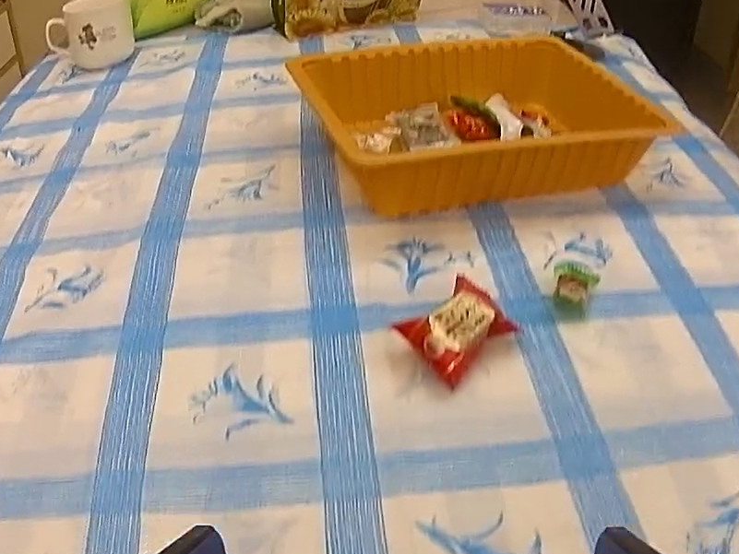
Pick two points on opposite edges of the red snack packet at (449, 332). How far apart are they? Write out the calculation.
Physical size ≈ 5.5 cm
Edges: (420, 359), (491, 296)
Size in pixels = √((491 - 420)² + (359 - 296)²) = 95 px
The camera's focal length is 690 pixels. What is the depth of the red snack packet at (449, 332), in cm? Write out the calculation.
Distance = focal length · physical size / size in pixels = 690 · 5.5 / 95 = 39.9 cm
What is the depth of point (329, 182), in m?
0.52
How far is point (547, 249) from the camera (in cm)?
47.4
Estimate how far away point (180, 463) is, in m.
0.34
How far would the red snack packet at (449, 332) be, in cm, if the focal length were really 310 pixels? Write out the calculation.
Distance = focal length · physical size / size in pixels = 310 · 5.5 / 95 = 17.9 cm
